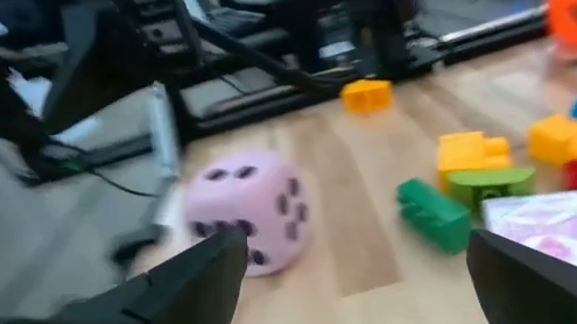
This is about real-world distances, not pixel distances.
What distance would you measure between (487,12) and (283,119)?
405.1cm

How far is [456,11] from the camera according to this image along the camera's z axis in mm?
4170

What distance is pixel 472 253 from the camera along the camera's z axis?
10.0cm

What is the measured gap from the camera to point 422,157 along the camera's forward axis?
0.388m

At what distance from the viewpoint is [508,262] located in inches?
3.17

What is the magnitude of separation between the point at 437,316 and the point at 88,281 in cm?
33.0

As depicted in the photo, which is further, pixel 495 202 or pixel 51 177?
pixel 51 177

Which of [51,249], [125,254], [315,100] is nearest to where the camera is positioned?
[125,254]

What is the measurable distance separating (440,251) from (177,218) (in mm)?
288

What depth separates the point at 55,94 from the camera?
8.15 inches

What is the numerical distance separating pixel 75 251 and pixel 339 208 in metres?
0.311

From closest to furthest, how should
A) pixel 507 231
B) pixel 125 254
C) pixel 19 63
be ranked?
pixel 507 231, pixel 19 63, pixel 125 254

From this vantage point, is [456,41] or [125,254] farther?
[456,41]

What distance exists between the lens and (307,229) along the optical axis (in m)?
0.331

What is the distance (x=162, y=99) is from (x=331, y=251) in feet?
1.276

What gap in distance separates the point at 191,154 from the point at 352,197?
0.314 m

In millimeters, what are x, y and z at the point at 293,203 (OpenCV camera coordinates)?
(4, 33, 298)

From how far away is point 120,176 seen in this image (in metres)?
0.603

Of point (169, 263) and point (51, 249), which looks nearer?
point (169, 263)

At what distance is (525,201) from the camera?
10.17 inches

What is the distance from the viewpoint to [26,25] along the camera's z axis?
9.98 inches

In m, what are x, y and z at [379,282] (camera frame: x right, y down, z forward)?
(0.065, 0.086, 0.262)

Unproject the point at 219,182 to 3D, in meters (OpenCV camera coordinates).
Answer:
(-0.052, 0.016, 0.298)
